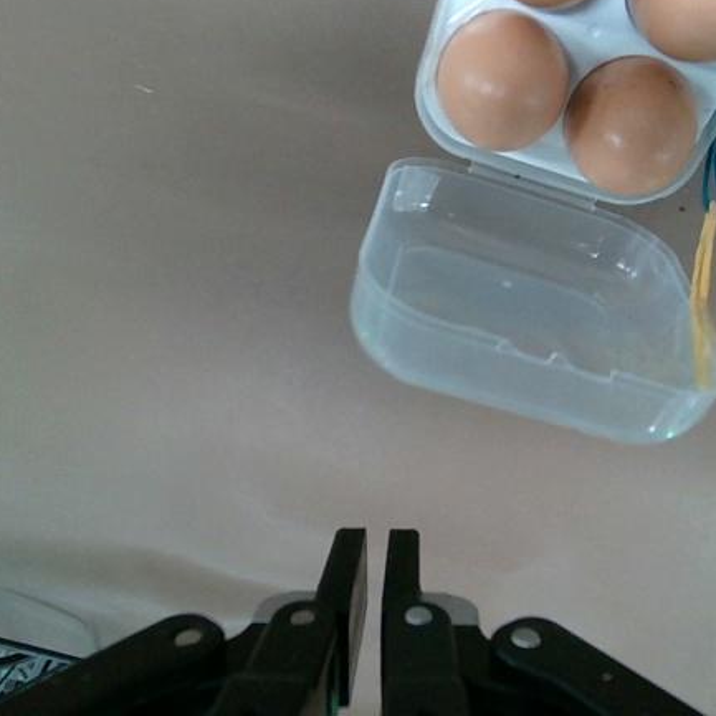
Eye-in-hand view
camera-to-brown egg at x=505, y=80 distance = 7.8 inches
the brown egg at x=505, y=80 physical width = 1.7 inches
